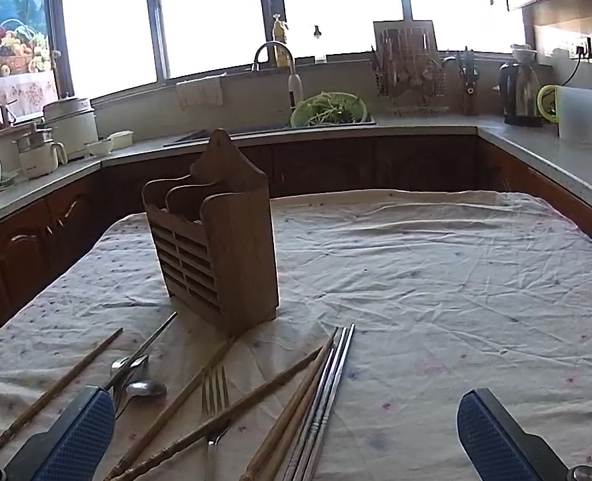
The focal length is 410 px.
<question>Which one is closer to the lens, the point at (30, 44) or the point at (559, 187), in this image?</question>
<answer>The point at (559, 187) is closest.</answer>
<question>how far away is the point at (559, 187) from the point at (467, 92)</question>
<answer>That's roughly 40.0 inches.</answer>
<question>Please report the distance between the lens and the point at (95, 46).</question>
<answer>Looks like 80.9 inches.</answer>
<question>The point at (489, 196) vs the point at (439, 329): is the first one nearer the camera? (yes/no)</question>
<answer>no</answer>
